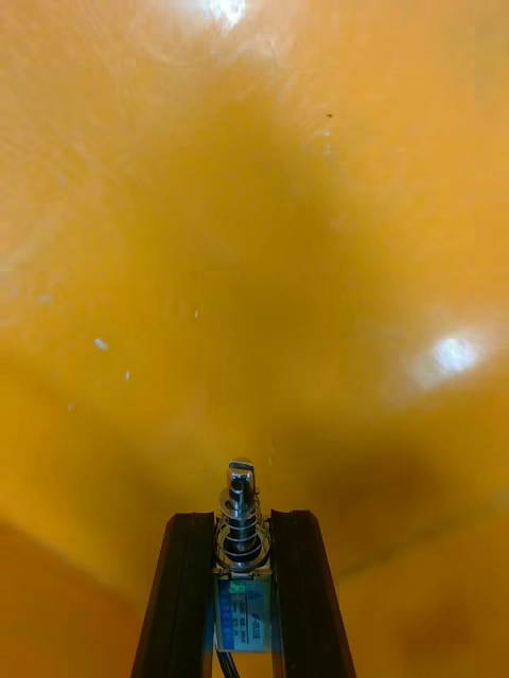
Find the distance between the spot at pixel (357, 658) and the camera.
Roughly 5 inches.
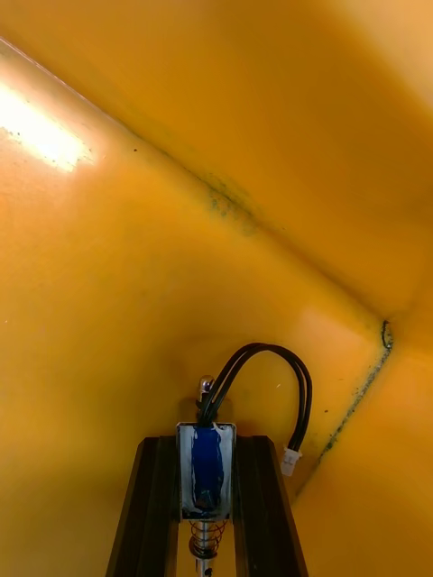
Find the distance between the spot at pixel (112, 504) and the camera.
Roughly 4 inches.
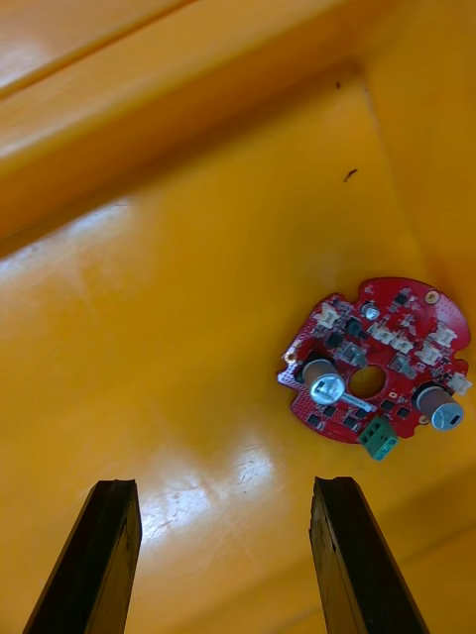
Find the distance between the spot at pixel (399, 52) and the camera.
Roughly 6 inches.
